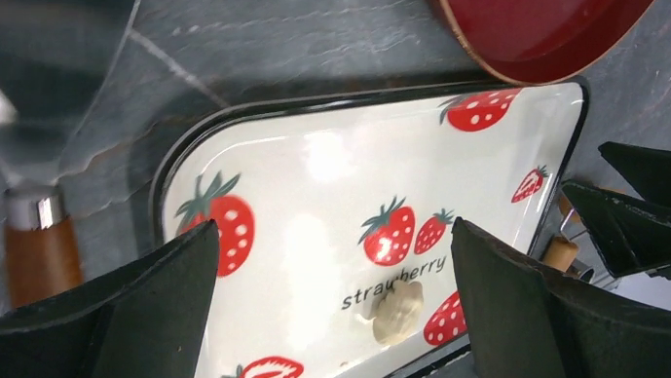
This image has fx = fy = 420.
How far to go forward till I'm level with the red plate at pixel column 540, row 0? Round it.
Roughly 19 centimetres.
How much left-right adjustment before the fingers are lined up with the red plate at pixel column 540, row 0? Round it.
I'd say 14 centimetres to the right.
